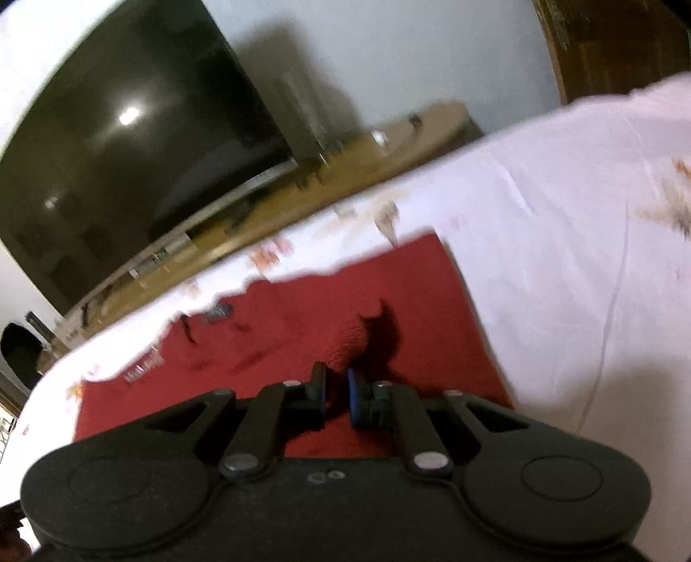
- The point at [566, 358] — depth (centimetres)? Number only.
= 14.4
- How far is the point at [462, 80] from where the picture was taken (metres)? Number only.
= 0.847
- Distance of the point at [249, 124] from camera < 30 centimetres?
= no
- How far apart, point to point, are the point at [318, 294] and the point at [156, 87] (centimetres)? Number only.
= 75.5
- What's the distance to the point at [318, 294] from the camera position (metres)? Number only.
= 0.250
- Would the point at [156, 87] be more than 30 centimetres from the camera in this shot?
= yes
